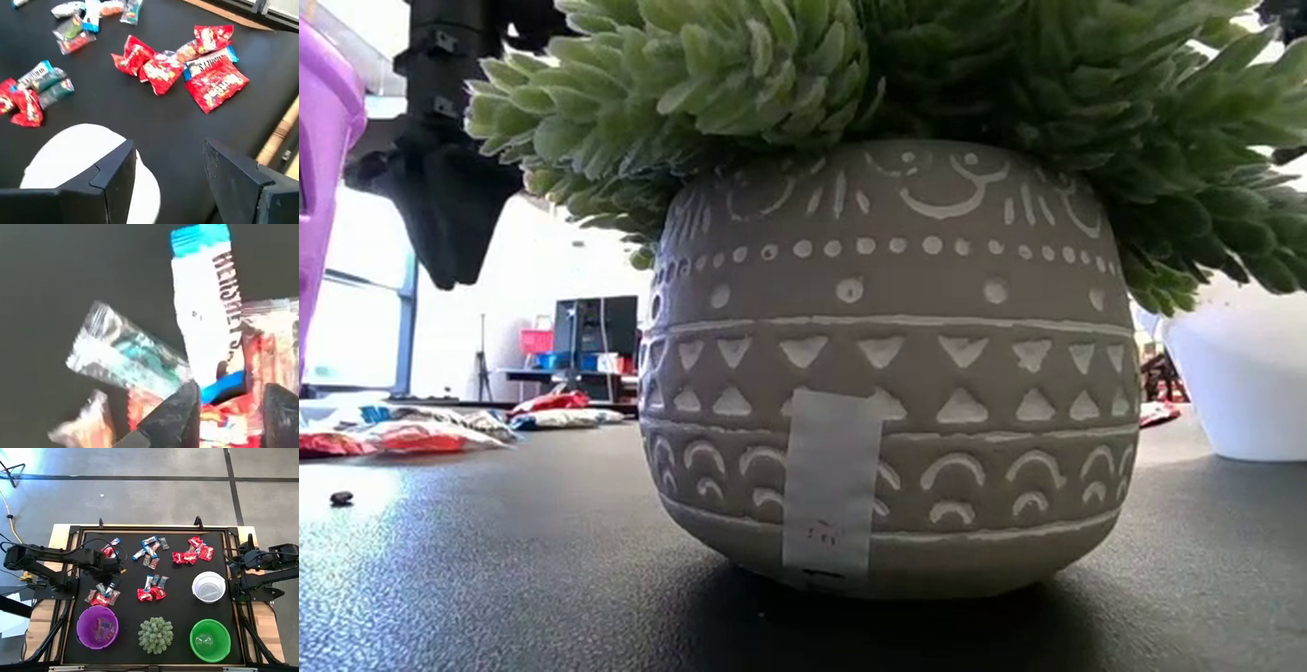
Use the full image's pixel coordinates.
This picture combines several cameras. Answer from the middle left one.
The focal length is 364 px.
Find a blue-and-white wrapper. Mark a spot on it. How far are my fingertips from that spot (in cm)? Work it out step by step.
Where the fingertips would meet: at (235, 402), depth ≈ 11.0 cm
Blue-and-white wrapper: at (205, 292), depth ≈ 18.3 cm
Ahead = object depth − fingertip depth = 18.3 − 11.0 = 7.3 cm
Right of the fingertips ≈ -0.8 cm
Down from the fingertips ≈ -4.2 cm
Distance = √(ahead² + right² + down²) = √(7.3² + (-0.8)² + (-4.2)²) = 8.5 cm
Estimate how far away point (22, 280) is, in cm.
18.2
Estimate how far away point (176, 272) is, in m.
0.180
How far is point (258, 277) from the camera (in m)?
0.194
